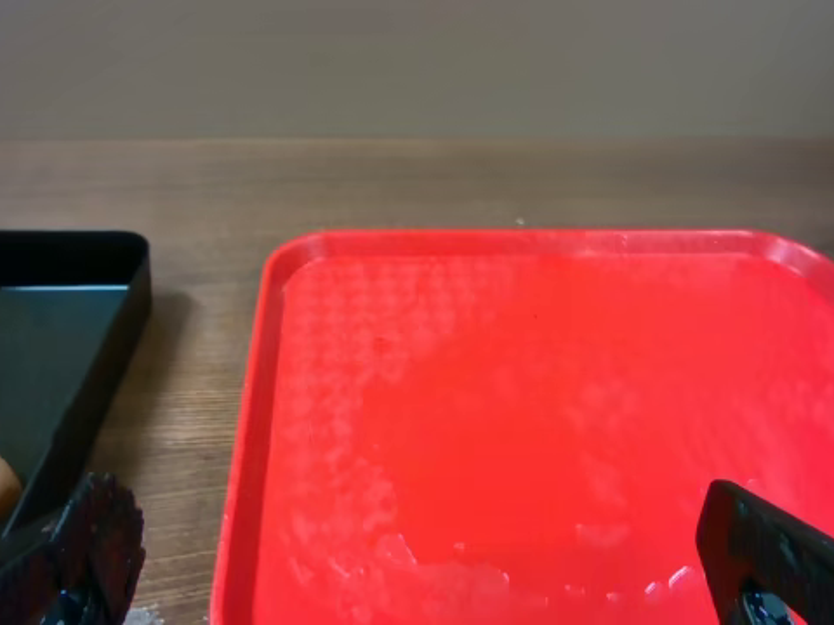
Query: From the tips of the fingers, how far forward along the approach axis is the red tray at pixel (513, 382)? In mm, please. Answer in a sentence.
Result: Ignoring sideways offset, the red tray at pixel (513, 382) is ahead of the fingertips along the tool axis by 196 mm.
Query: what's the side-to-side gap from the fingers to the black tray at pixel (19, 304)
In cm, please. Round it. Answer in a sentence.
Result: The left/right gap between the gripper fingers and the black tray at pixel (19, 304) measures 24 cm left.
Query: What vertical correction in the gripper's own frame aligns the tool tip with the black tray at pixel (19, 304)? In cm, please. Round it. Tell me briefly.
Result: It's 7 cm down.
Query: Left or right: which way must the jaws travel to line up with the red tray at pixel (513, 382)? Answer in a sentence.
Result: To reach the red tray at pixel (513, 382), the hand has to go right.
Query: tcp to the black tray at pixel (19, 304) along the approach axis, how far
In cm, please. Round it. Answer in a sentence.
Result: For the fingertips to be even with the black tray at pixel (19, 304), the arm must advance 23 cm.
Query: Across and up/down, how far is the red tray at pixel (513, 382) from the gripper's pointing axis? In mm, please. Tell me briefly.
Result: The gripper should go 53 mm right and 101 mm down.
